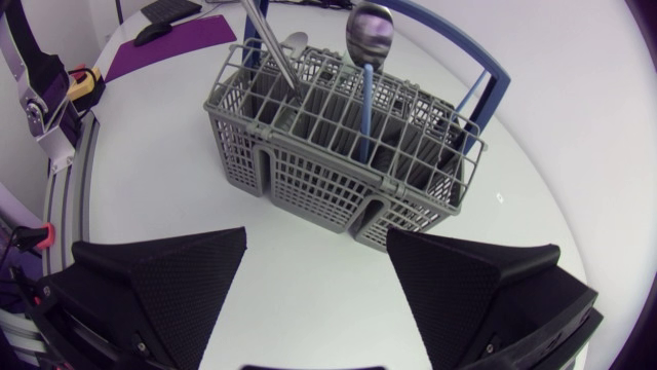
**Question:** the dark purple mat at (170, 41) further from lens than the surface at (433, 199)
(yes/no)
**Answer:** yes

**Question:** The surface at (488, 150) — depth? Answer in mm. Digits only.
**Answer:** 401

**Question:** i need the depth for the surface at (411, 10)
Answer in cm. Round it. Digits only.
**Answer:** 12

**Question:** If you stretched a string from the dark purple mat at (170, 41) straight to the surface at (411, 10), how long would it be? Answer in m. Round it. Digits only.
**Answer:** 0.61

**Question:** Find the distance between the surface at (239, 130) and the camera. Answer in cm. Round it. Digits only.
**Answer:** 18

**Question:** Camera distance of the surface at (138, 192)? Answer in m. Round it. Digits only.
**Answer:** 0.23

